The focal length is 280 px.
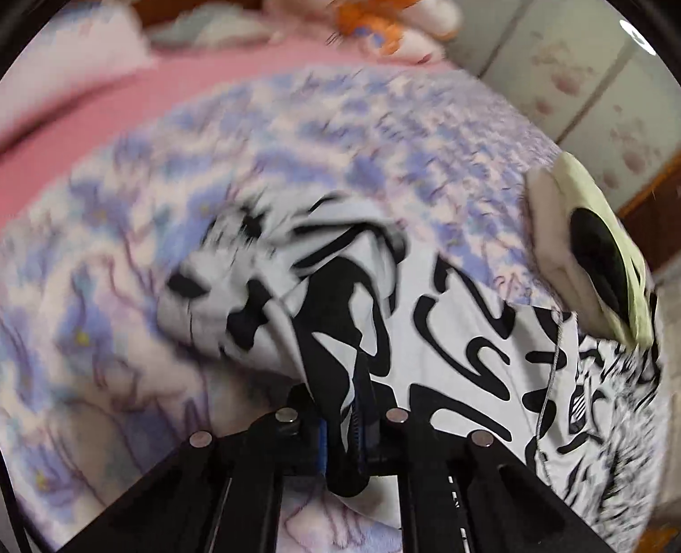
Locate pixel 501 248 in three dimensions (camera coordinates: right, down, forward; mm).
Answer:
(178, -33, 270)

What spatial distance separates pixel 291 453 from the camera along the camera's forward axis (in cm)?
6.0

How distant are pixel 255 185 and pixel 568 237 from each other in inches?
12.90

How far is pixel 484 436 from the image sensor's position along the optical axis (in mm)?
60

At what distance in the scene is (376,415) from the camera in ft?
0.250

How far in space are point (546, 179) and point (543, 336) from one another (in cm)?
27.8

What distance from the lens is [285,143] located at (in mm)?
226

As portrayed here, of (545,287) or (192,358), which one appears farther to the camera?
(545,287)

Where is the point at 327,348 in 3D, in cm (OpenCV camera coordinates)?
(-0.4, 2.5, 9.6)

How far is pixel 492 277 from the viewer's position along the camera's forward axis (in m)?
0.240

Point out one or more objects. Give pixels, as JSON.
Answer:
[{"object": "pink sheet", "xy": [111, 108]}]

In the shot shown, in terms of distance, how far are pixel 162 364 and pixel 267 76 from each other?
0.348 m

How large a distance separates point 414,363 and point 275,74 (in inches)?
14.51

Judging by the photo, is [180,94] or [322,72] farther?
[322,72]

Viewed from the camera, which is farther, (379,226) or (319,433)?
(379,226)

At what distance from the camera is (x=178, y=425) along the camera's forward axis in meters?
0.100

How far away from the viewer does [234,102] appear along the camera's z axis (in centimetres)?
23.9

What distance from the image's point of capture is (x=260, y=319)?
101mm
